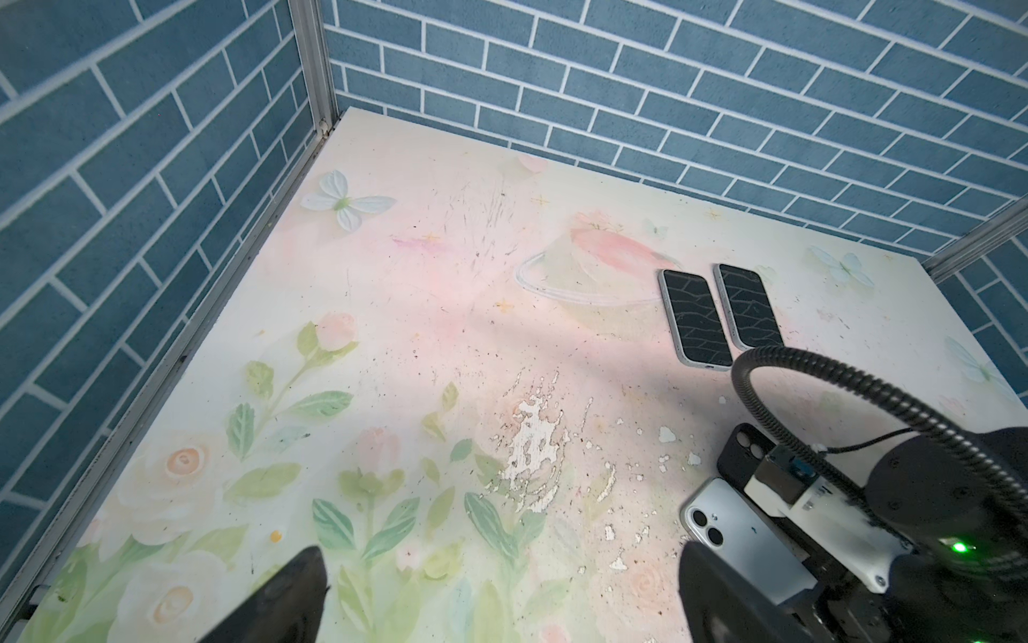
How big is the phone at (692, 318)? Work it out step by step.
Real size ≈ 14.7 cm
Edge pixels: (678, 271), (708, 368)
Size in pixels = √((708 - 678)² + (368 - 271)²) = 102 px
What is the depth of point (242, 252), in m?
0.46
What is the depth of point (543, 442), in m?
0.37
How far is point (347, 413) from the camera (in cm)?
34.4
